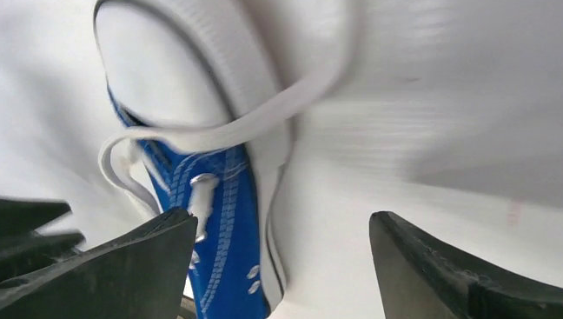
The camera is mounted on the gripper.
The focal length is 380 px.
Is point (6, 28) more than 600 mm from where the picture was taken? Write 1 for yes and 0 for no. 0
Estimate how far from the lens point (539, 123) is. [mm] 119 mm, roughly.
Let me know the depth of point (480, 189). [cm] About 14.6 cm.
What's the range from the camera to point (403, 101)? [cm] It's 13.9 cm away.
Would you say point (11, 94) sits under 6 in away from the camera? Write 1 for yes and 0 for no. 0
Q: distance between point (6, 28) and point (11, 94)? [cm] Roughly 9.4 cm.
